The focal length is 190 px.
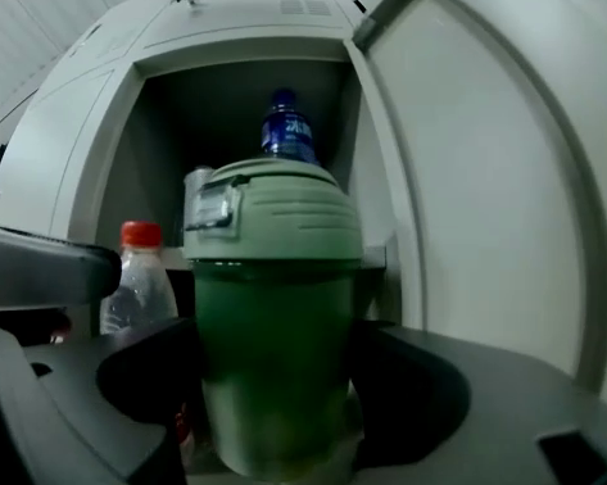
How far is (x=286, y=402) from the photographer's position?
82 millimetres

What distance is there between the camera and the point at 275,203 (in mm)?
75

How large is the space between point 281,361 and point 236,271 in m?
0.045

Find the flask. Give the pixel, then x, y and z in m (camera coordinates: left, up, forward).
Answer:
(273, 336), at (0.012, -0.040, 0.077)

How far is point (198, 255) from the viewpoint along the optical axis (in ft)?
0.250

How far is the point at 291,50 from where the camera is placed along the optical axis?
0.150 meters

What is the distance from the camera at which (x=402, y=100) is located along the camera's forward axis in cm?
12.1

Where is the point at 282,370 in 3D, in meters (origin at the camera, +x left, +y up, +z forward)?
(0.008, -0.058, 0.080)

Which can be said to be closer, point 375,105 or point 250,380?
point 250,380

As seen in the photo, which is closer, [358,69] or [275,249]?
[275,249]

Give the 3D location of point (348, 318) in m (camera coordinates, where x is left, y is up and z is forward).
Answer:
(-0.024, -0.041, 0.101)

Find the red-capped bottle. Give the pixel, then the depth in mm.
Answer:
(136, 280), 105 mm

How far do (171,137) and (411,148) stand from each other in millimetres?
337

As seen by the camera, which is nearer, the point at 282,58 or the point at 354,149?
the point at 282,58

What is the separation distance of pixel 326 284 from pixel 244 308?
37 millimetres

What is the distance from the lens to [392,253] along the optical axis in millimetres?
162

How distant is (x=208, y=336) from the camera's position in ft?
0.271

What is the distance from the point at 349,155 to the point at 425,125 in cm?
14.0

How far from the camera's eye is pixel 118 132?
0.121m

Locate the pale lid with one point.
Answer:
(273, 214)
